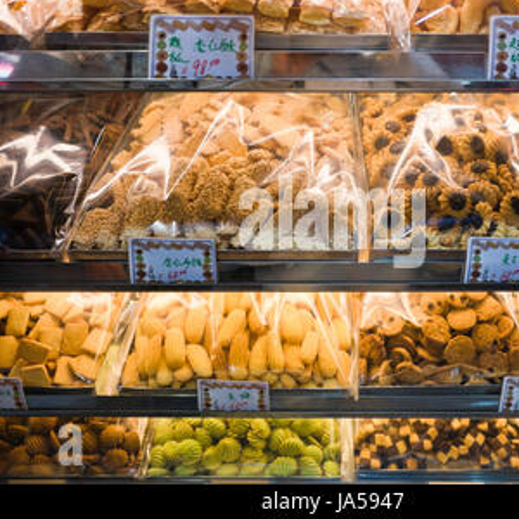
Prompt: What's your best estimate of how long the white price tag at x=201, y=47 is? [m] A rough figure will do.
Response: 0.10 metres.

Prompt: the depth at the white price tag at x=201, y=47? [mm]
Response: 784 millimetres.

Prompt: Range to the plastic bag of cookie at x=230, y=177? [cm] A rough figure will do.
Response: 90 centimetres.

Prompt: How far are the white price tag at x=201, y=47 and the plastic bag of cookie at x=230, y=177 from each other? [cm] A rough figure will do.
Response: 16 centimetres.

